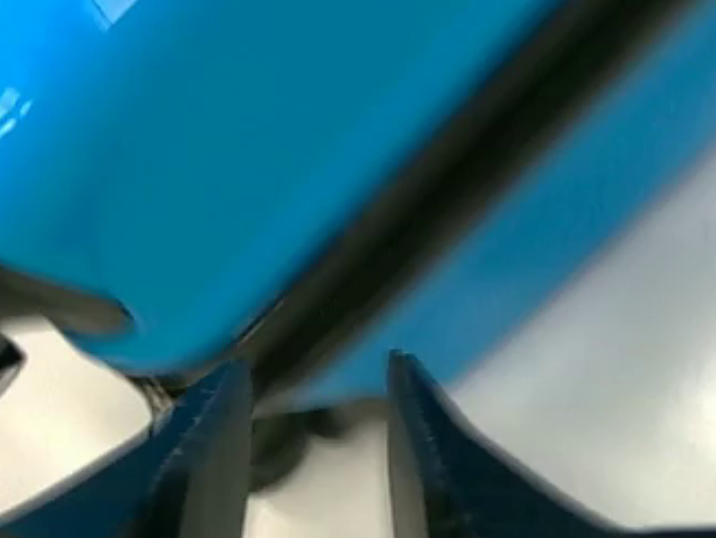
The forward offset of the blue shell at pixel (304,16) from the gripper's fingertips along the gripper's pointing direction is 8 centimeters.
